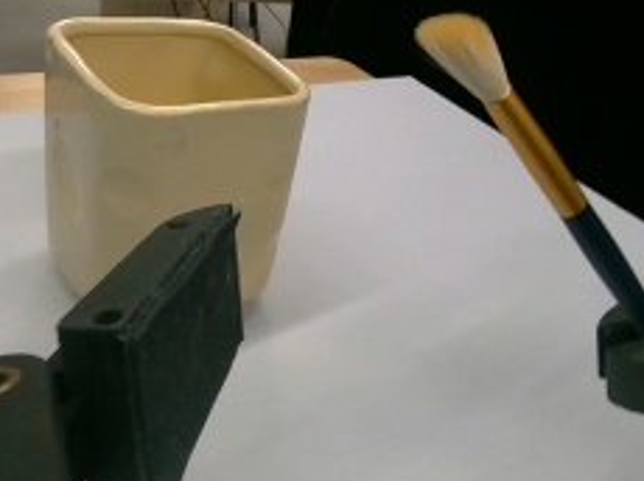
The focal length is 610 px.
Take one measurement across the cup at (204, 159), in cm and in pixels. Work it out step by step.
Physical size ≈ 9.6 cm
Opposite edges: (47, 154), (296, 162)
Size in pixels = √((296 − 47)² + (162 − 154)²) = 249 px
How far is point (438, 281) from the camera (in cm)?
34.3
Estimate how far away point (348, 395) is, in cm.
25.9
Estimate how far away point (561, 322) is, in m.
0.34
